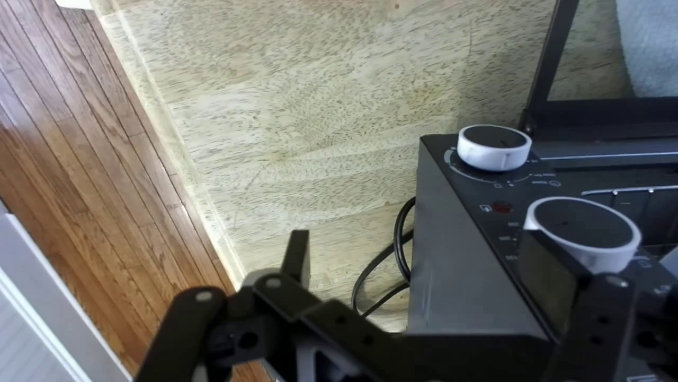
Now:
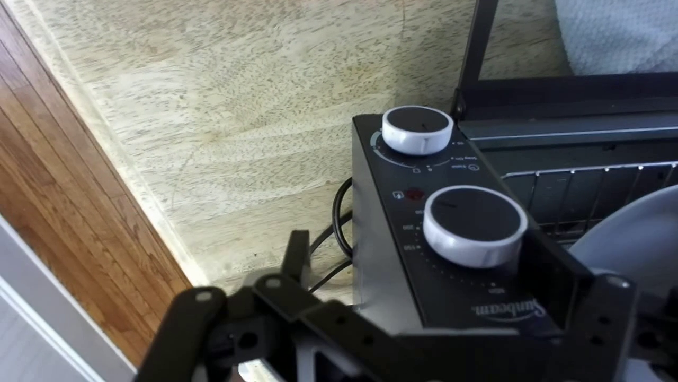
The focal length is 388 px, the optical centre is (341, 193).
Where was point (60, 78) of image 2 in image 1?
[143, 99]
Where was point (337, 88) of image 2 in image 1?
[403, 110]
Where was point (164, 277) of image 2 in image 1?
hidden
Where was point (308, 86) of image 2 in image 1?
[375, 108]
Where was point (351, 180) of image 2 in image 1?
[415, 200]
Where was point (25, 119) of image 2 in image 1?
[65, 149]
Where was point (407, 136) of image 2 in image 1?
[487, 151]
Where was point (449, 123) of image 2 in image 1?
[527, 140]
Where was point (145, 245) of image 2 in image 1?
[169, 275]
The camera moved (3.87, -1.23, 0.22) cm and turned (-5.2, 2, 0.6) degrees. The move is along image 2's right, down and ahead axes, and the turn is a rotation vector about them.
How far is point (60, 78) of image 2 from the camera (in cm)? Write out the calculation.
In image 1: (143, 99)
Lens distortion: small
With the camera's turn undone = (143, 99) rotated by (5.2, -2, -0.6) degrees = (119, 61)
Parallax in x = 119 - 60 = 59 px
Pixels from centre = 119 - 341 = -222 px
Depth = (focal length · move right - pixels from centre · move ahead) / parallax = (388 · 3.87 - (-222) · 0.22) / 59 = (1501.56 - (-48.84)) / 59 = 1550.4 / 59 = 26.3 cm
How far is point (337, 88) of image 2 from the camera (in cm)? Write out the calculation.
In image 1: (403, 110)
Lens distortion: small
With the camera's turn undone = (403, 110) rotated by (5.2, -2, -0.6) degrees = (389, 72)
Parallax in x = 389 - 337 = 52 px
Pixels from centre = 389 - 341 = 48 px
Depth = (focal length · move right - pixels from centre · move ahead) / parallax = (388 · 3.87 - 48 · 0.22) / 52 = (1501.56 - 10.56) / 52 = 1491 / 52 = 28.7 cm
